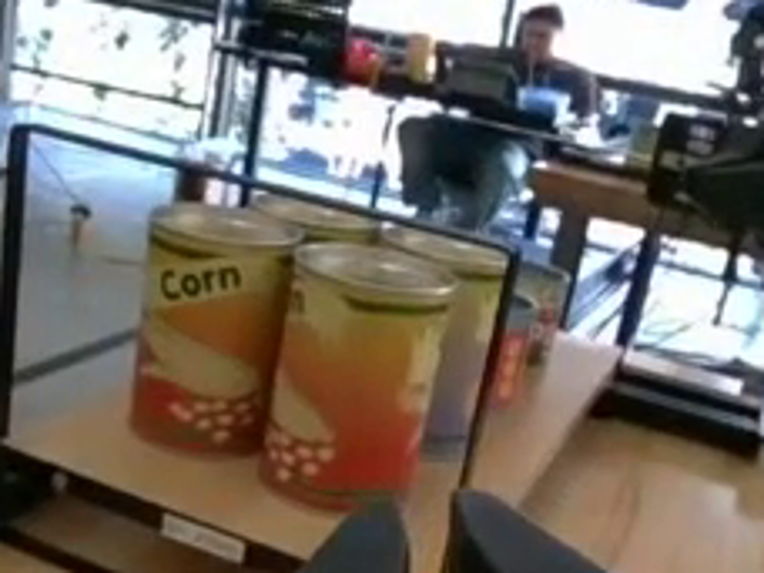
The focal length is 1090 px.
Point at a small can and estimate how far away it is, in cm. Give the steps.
Pixel: (219, 246)
Endpoints: (198, 452), (228, 209)
Size in pixels = sqrt((228 - 198)^2 + (452 - 209)^2) = 245 px
Real size ≈ 10.6 cm
Distance from the camera = focal length * real size / size in pixels = 1090 * 10.6 / 245 = 47.2 cm
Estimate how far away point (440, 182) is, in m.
3.728
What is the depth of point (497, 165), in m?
3.651
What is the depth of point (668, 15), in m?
3.580
